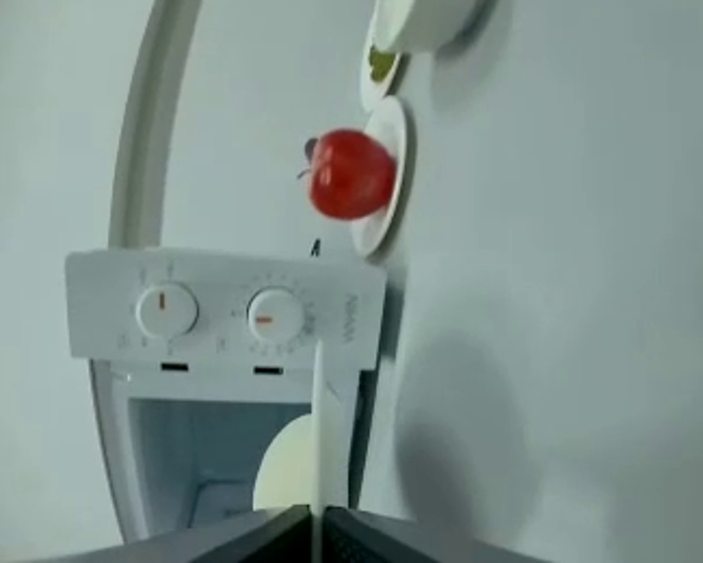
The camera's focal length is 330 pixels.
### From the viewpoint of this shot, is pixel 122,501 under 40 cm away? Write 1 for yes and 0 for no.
1

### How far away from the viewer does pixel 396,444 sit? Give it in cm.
around 22.9 cm

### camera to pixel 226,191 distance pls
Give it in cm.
around 132.5 cm

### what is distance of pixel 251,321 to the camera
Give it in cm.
around 21.3 cm

